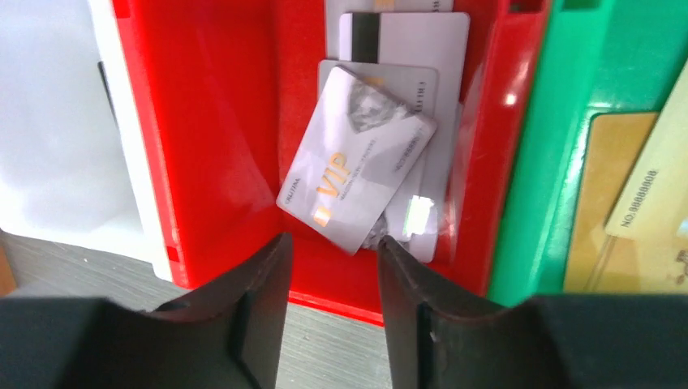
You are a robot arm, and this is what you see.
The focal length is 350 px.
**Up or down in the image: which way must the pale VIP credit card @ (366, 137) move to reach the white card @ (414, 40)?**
up

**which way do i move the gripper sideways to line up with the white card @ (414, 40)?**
right

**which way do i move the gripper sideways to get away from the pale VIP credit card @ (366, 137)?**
left

